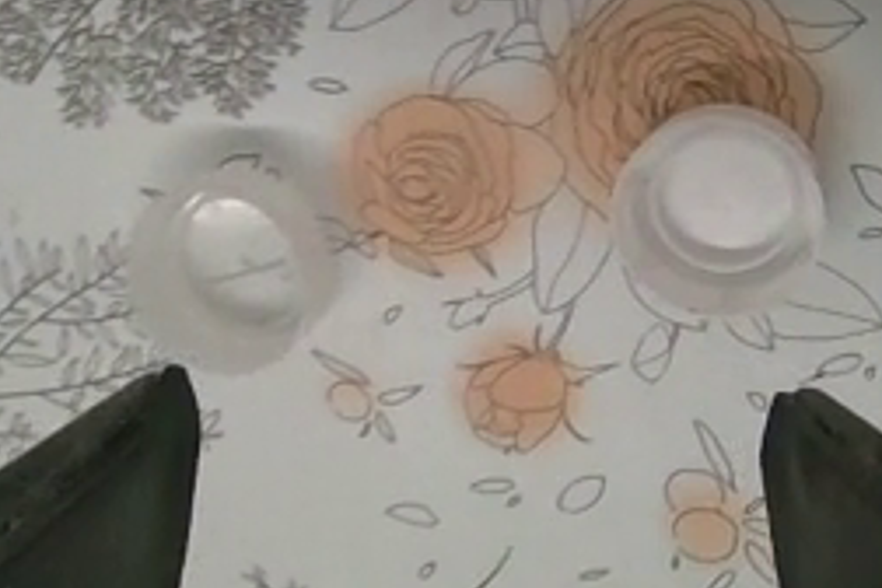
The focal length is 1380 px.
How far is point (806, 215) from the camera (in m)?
0.192
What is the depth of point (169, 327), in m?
0.239
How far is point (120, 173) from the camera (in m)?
0.233
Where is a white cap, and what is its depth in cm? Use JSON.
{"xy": [715, 204], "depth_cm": 19.5}
